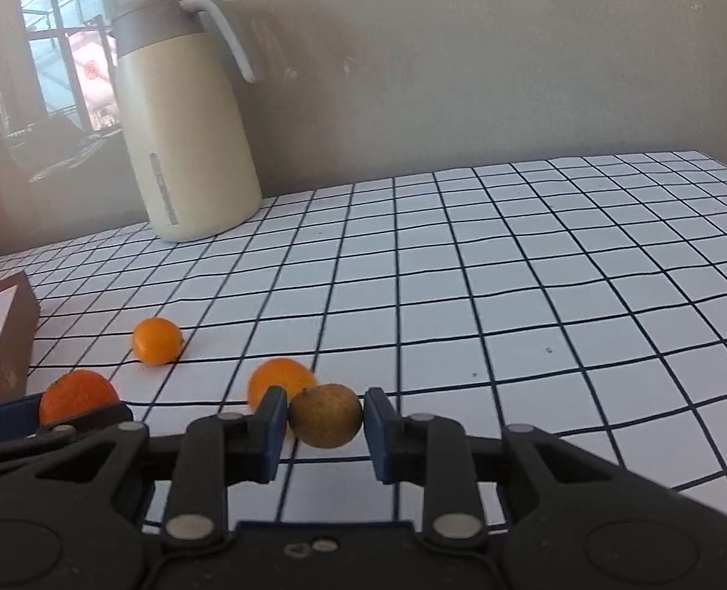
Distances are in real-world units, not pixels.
Can you estimate how far the spot at pixel (177,106) is from the spot at pixel (696,374)?
Answer: 46.7cm
Estimate how far from the lens the spot at pixel (696,374) is.
Answer: 18.2cm
Measure the spot at pixel (537,14) to the spot at pixel (596,36), straight line.
Answer: 8.1cm
What is the distance between the camera and the spot at pixel (537,14)?
Answer: 43.4cm
How far off is the spot at pixel (656,47) from whoever took this picture?
Answer: 42.9cm
Which is closest to the camera between the spot at pixel (177,106) and the spot at pixel (20,82)?
Answer: The spot at pixel (177,106)
